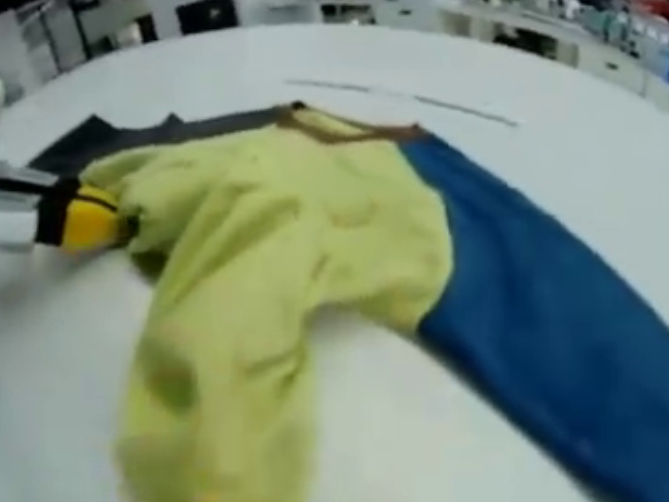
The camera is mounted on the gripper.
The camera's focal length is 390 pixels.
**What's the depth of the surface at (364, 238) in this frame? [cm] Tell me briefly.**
20.0 cm or so.

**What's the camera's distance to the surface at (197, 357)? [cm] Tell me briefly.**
Its depth is about 11.3 cm.

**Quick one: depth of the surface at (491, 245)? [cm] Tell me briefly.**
Depth: 20.9 cm.

